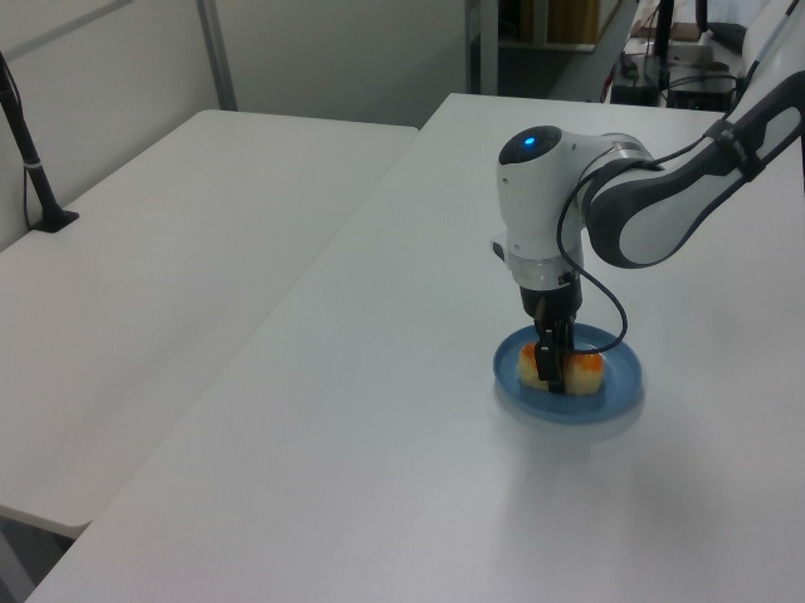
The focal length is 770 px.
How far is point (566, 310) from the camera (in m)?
0.93
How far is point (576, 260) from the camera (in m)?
0.89
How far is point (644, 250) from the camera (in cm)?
76.7
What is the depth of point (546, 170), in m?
0.81
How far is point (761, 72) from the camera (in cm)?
74.0
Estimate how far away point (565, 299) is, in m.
0.92
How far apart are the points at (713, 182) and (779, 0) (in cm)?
19.6
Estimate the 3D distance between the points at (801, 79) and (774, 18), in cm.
7.8
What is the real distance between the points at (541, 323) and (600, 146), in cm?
23.1
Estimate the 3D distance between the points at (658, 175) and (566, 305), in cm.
21.5
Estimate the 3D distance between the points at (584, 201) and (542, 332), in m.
0.19
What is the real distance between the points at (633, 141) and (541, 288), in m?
0.19
